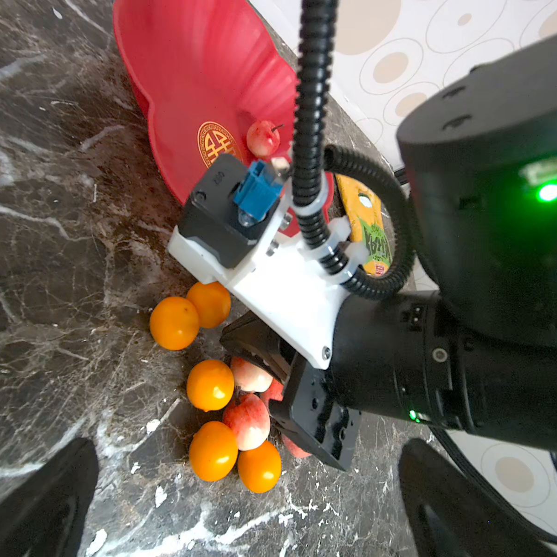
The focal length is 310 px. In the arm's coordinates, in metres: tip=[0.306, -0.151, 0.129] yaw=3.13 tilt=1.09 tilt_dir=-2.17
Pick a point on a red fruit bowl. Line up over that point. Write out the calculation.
Red fruit bowl: pixel (212, 78)
Where the gripper would land: (87, 433)
Gap right in the image ~ 0.063 m
Gap up in the image ~ 0.300 m
Image right, in the arm's axes = (cos(yaw), sin(yaw)) = (cos(3.13), sin(3.13)) = (-1.000, 0.012)
Image up, in the arm's axes = (-sin(yaw), cos(yaw)) = (-0.012, -1.000)
Move = gap right * image right + gap up * image up = 0.063 * (-1.000, 0.012) + 0.300 * (-0.012, -1.000) = (-0.067, -0.299) m
Target = tip + move = (0.306, -0.151) + (-0.067, -0.299) = (0.239, -0.450) m
Distance to move = sqrt((-0.067)**2 + (-0.299)**2) = 0.306 m
Lined up before the move (within 0.02 m)? 0.306 >= 0.02, so no
